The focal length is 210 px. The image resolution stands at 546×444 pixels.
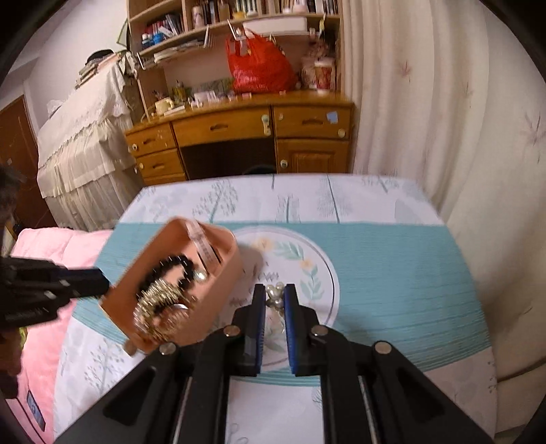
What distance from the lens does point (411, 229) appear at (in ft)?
0.952

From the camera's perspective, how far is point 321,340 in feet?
0.224

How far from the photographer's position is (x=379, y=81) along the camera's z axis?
1.374ft

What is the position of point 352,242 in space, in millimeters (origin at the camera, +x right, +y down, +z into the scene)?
(112, 10, 284)

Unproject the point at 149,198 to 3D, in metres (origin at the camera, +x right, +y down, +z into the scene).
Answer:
(-0.286, -0.083, 0.415)

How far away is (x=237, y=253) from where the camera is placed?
24.5cm

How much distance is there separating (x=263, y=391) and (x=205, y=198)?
0.338 metres

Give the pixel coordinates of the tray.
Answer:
(218, 287)

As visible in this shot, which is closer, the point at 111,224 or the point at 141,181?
the point at 141,181

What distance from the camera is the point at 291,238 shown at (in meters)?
0.298

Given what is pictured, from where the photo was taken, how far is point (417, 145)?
1.289ft

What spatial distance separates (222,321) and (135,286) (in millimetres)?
136

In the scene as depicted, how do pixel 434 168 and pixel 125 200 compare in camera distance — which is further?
pixel 125 200

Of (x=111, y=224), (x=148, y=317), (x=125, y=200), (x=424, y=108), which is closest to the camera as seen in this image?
(x=148, y=317)

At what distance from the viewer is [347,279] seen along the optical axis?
0.800 ft

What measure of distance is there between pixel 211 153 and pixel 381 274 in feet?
4.042

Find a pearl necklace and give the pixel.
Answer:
(276, 295)

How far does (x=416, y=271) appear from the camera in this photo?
236 millimetres

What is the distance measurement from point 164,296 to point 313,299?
178mm
